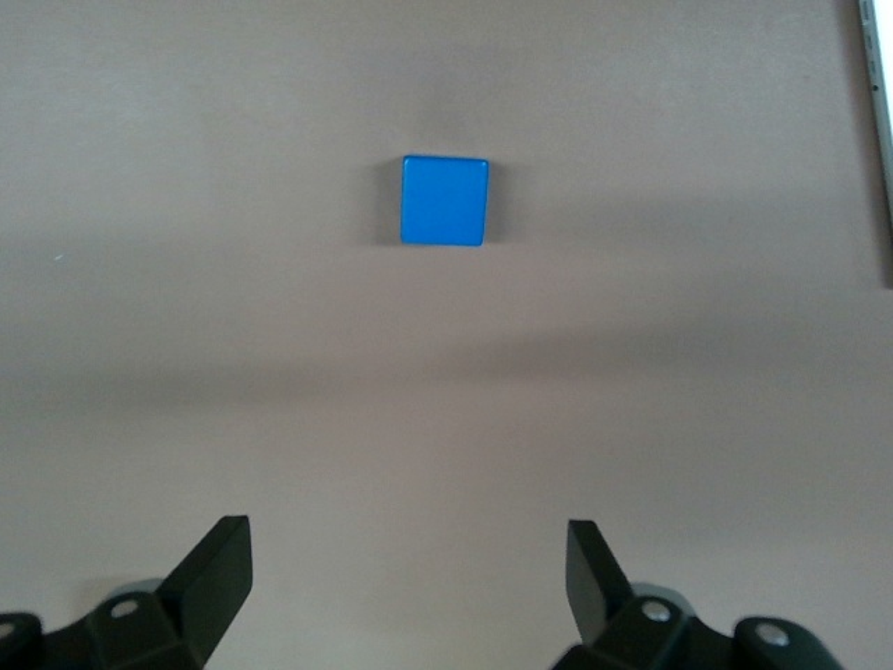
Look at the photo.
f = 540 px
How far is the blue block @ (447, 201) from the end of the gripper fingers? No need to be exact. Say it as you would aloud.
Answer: two hundred three millimetres
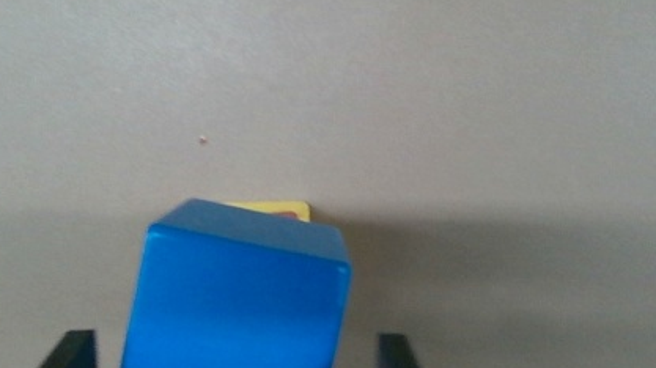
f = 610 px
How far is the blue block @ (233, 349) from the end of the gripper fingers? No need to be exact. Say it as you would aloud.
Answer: sixteen millimetres
